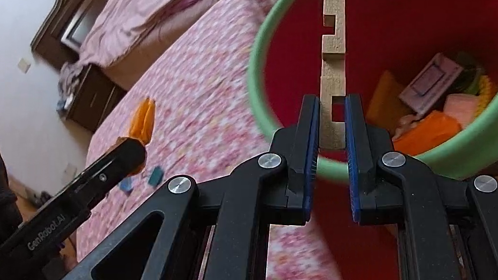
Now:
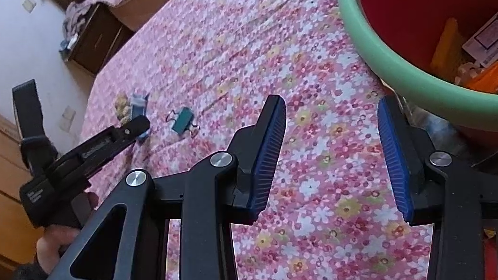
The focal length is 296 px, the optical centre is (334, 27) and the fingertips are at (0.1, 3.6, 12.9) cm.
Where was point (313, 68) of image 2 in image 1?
[235, 137]
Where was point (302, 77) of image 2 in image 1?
[229, 143]
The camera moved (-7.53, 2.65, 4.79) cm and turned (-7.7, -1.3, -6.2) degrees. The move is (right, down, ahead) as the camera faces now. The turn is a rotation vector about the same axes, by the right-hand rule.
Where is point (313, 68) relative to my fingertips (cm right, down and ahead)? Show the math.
Match in image 1: (235, 137)
Lens distortion: too large to triangulate
Depth by eye ~ 20.3 cm
Right of the camera = (x - centre x) * depth / focal length = (313 - 334) * 20.3 / 296 = -1.4 cm
Down from the camera = (y - centre y) * depth / focal length = (68 - 27) * 20.3 / 296 = 2.8 cm
Offset = (right, down, depth) - fingertips = (-1.4, 2.8, 20.3) - (0.1, 3.6, 12.9) = (-1.5, -0.8, 7.4) cm
Between the fingers? no
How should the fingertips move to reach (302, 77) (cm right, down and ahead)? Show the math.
Match in image 1: (229, 143)
Lens distortion: too large to triangulate
Depth by eye ~ 20.4 cm
Right of the camera = (x - centre x) * depth / focal length = (302 - 334) * 20.4 / 296 = -2.2 cm
Down from the camera = (y - centre y) * depth / focal length = (77 - 27) * 20.4 / 296 = 3.4 cm
Offset = (right, down, depth) - fingertips = (-2.2, 3.4, 20.4) - (0.1, 3.6, 12.9) = (-2.3, -0.2, 7.5) cm
Between the fingers? no
